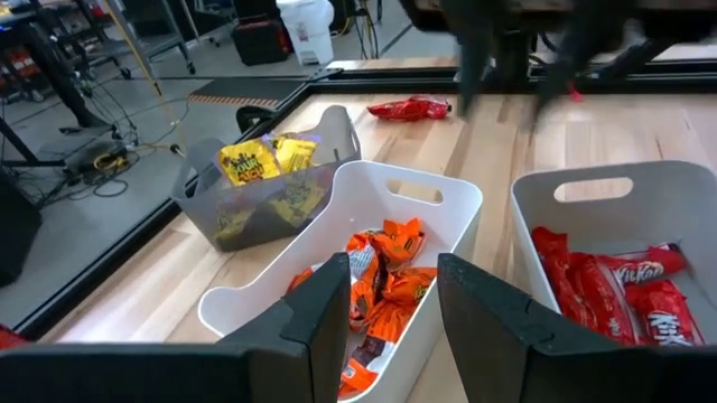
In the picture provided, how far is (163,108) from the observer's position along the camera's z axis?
3.467 m

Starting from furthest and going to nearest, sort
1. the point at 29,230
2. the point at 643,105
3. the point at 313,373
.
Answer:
the point at 29,230 → the point at 643,105 → the point at 313,373

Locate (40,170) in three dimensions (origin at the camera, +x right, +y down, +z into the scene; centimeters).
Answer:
(-250.2, -26.6, 279.8)

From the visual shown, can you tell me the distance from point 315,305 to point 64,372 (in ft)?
0.136

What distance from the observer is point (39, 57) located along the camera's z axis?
2672 millimetres

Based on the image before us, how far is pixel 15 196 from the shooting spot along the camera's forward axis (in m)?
2.111

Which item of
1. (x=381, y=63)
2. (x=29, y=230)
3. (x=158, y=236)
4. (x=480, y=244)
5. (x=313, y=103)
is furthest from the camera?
(x=29, y=230)

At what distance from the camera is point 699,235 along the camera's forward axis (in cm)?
26.3

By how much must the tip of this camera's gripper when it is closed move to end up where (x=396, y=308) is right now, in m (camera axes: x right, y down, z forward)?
(0.016, 0.059, 0.165)

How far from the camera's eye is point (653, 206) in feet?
0.933

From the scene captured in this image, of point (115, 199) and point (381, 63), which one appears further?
point (115, 199)

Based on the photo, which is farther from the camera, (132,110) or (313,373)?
(132,110)

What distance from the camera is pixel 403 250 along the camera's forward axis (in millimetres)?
316

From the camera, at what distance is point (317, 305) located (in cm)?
7.2

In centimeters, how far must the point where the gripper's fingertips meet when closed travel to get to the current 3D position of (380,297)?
18.2

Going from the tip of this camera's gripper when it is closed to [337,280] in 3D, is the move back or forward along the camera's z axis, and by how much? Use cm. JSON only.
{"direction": "back", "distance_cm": 2.5}

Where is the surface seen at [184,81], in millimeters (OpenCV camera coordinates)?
(-1978, -1379, 4018)

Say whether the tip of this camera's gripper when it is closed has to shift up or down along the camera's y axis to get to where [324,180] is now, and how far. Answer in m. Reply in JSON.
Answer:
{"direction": "up", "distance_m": 0.043}

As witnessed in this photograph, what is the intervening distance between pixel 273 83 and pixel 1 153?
2119mm

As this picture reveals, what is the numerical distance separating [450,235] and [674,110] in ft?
1.231

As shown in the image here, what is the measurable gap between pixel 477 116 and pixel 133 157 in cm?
293.4

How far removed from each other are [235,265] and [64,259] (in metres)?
2.112

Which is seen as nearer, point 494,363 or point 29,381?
point 29,381

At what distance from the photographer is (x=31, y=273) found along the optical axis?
1.858 m

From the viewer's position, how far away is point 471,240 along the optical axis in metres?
0.274

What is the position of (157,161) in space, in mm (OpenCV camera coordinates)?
(-1484, -313, 2619)

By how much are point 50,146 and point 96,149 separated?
0.454 m
